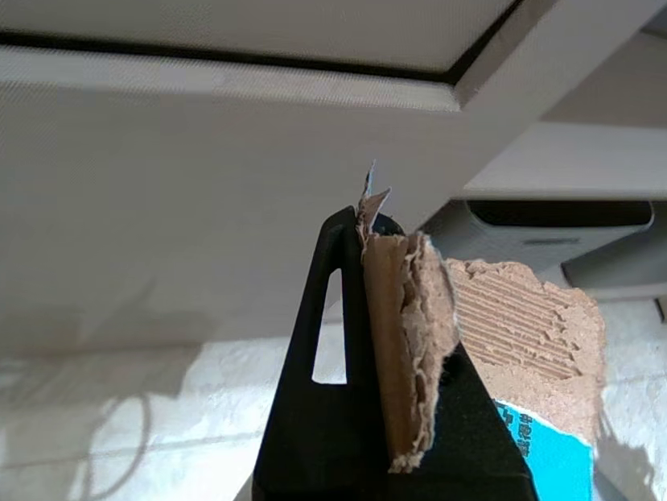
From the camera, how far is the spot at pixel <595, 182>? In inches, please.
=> Maybe 17.6 inches.
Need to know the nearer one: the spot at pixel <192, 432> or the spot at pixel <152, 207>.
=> The spot at pixel <152, 207> is nearer the lens.
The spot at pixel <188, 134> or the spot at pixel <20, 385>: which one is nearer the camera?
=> The spot at pixel <188, 134> is the nearer one.
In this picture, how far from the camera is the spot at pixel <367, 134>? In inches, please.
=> Roughly 10.6 inches.
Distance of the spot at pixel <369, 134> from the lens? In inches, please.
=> 10.6 inches, roughly.
